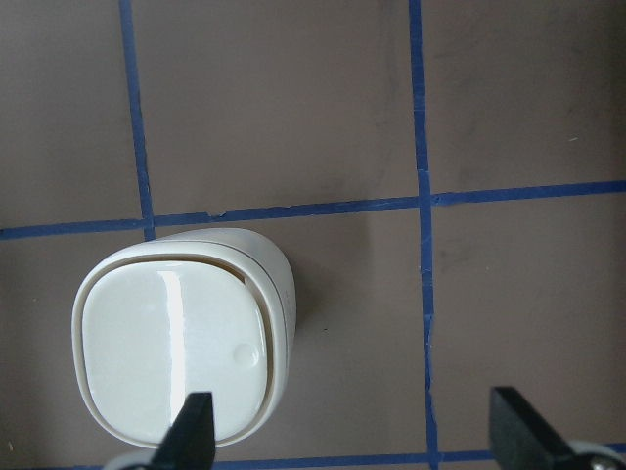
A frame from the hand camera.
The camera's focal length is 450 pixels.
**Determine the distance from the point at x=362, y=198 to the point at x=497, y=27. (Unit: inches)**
7 in.

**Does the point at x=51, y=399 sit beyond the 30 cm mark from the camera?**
Yep.

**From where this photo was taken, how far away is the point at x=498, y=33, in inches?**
14 in.

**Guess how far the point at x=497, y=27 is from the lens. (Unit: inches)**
14 in.

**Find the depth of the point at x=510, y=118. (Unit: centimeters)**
37 cm.

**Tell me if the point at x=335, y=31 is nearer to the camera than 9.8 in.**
Nope.

